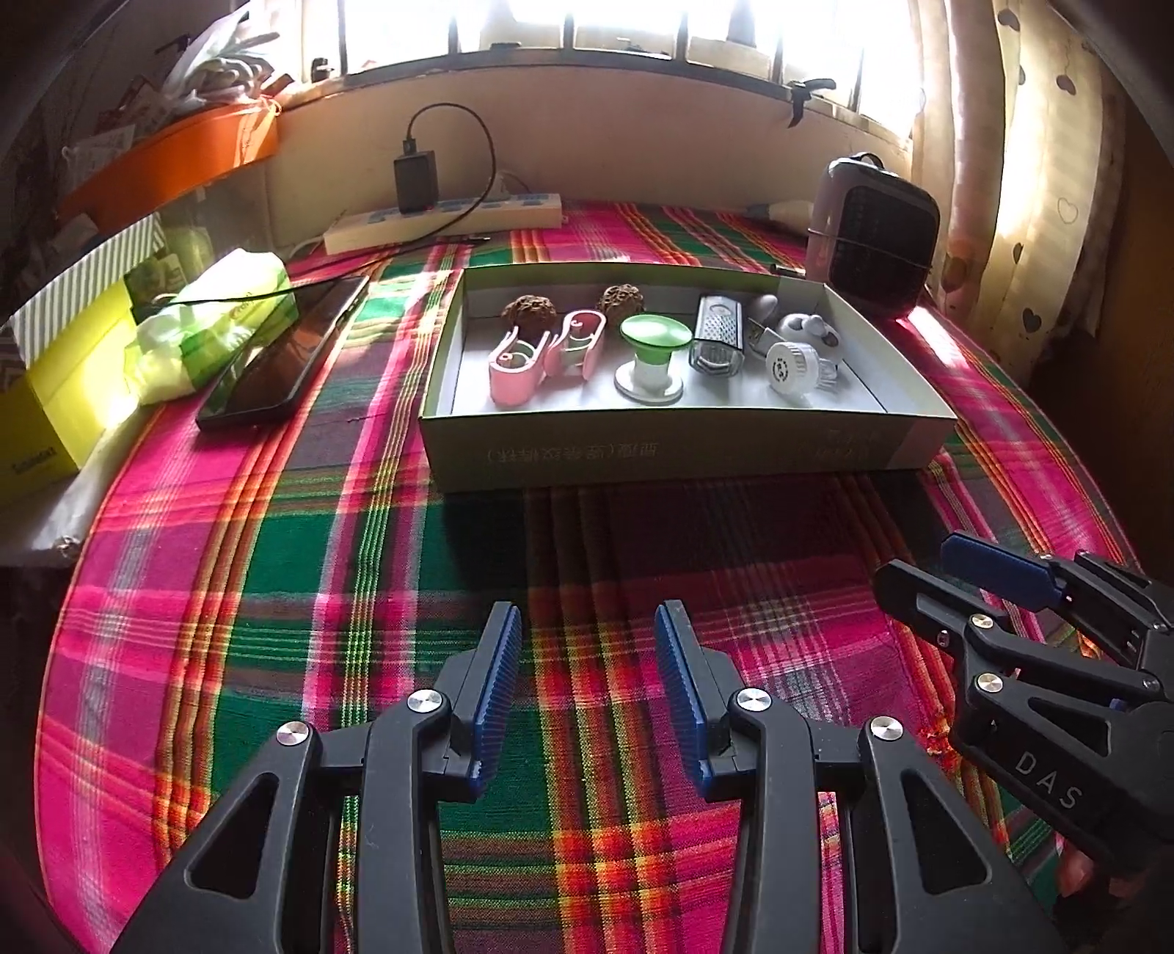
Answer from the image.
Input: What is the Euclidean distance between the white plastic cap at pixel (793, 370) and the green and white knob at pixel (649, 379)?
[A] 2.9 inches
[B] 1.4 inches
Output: A
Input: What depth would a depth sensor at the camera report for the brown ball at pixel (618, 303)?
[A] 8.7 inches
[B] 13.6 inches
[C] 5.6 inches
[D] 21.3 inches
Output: A
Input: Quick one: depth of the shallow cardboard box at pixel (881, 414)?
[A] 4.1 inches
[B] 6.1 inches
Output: B
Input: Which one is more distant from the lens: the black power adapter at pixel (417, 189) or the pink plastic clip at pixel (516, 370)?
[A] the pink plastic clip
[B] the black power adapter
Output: B
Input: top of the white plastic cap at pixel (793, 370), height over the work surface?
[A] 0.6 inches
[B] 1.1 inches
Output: B
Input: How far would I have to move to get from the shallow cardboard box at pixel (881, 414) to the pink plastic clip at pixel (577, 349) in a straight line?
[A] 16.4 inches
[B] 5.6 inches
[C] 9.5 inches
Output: B
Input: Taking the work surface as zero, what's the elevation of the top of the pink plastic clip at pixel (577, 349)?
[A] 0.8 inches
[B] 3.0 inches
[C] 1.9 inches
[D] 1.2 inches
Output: A
